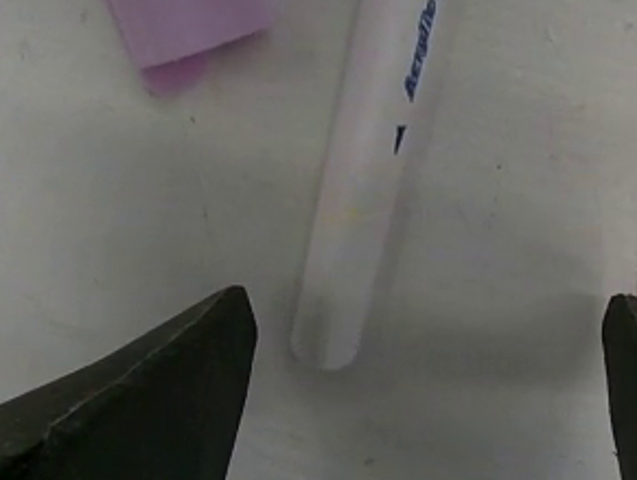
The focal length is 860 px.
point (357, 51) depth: 14.2 centimeters
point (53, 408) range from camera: 9.9 centimeters
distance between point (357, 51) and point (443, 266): 4.1 centimeters
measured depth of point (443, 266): 15.4 centimeters
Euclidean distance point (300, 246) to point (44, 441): 7.4 centimeters
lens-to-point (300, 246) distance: 15.7 centimeters
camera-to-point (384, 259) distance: 15.5 centimeters
